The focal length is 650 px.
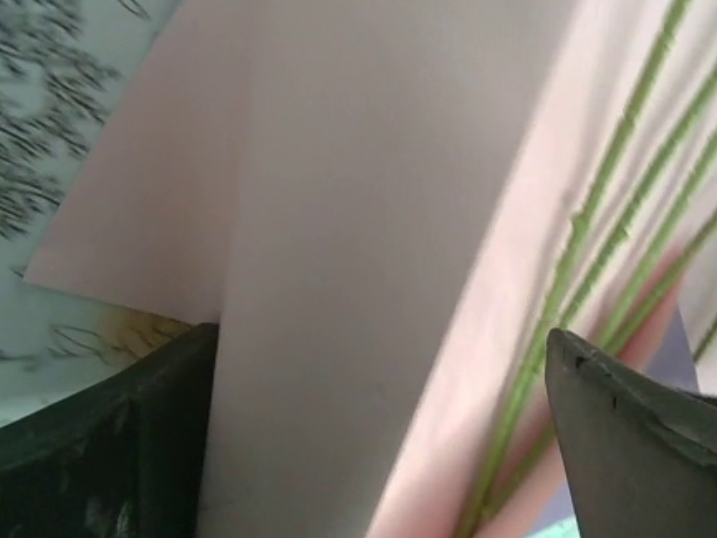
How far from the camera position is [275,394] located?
0.151 meters

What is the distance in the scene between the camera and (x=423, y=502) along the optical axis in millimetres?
258

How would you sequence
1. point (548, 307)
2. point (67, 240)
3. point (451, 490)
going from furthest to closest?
point (451, 490) > point (548, 307) > point (67, 240)

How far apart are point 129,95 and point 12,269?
1.50 inches

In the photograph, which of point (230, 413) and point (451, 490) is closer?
point (230, 413)

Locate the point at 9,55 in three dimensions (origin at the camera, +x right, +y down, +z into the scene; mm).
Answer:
(-55, -34, 102)

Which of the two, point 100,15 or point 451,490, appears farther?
point 451,490

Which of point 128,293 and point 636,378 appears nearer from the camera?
point 636,378

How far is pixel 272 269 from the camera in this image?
147 millimetres

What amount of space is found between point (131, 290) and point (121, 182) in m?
0.024

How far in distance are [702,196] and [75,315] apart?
26.1 centimetres

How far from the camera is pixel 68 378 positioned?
13.7 centimetres

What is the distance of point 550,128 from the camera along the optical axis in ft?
0.627

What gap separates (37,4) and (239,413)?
9.1 centimetres

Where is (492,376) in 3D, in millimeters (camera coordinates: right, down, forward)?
(51, 40, 243)

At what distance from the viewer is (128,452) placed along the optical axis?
0.097 meters

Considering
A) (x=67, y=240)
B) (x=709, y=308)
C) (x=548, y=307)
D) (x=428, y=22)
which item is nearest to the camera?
(x=67, y=240)

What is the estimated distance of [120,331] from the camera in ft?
0.457

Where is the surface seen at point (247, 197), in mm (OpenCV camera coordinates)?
(-24, -15, 141)

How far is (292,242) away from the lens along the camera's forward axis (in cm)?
14.7

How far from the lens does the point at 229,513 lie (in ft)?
0.485

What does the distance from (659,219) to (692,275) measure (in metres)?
0.072

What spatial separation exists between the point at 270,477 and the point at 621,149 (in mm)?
160
